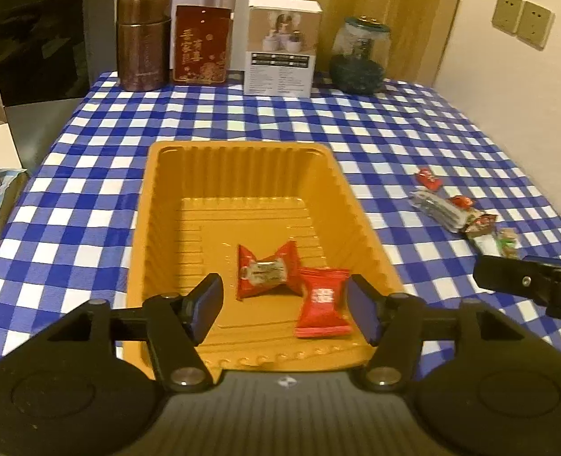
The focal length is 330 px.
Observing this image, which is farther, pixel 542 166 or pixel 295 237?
pixel 542 166

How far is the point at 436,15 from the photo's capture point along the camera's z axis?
0.654 meters

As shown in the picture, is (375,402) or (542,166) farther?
(542,166)

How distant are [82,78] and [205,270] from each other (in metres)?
0.705

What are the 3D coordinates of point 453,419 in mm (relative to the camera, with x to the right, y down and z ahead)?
(30, 35, 46)

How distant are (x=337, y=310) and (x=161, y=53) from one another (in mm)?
562

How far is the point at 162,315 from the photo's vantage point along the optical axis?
8.8 cm

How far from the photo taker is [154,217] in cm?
29.1

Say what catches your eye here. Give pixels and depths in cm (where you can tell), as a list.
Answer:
- black appliance (40, 33): 56.0 cm
- square packet (322, 301): 28.6 cm
- brown canister (143, 39): 51.1 cm
- red tin (201, 44): 55.3 cm
- white box (282, 46): 55.0 cm
- glass jar (360, 55)

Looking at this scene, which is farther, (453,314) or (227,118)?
(227,118)

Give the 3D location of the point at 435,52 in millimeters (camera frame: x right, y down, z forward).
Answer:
(418, -463, 734)

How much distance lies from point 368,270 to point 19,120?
39.25 inches

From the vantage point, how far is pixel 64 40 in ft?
1.958

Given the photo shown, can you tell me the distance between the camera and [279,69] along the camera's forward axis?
0.583 metres

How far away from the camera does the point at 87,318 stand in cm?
8.2

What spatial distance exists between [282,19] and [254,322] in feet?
1.654

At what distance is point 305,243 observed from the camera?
37.0cm

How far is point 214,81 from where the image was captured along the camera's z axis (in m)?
0.616
